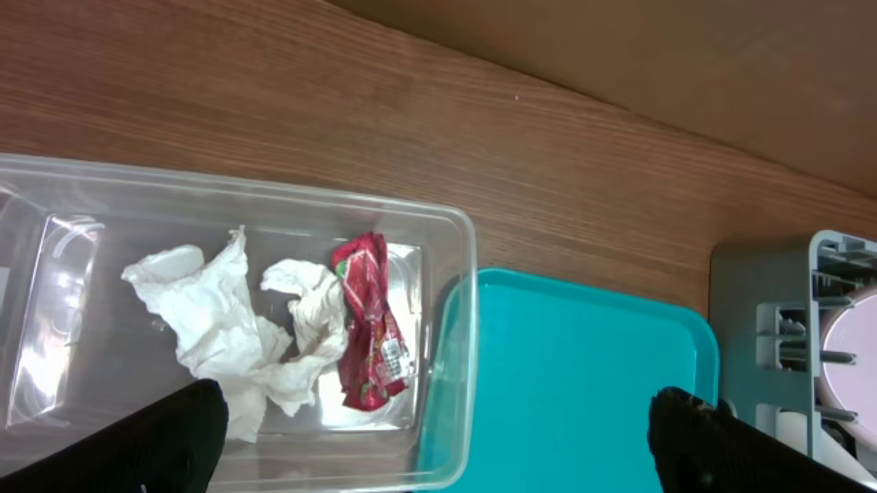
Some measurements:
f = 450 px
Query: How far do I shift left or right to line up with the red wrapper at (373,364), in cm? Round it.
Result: Around 5 centimetres to the left.
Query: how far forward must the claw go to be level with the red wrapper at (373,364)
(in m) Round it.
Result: 0.20 metres from the fingertips.
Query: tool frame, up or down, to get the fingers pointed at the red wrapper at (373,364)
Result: Shift down.
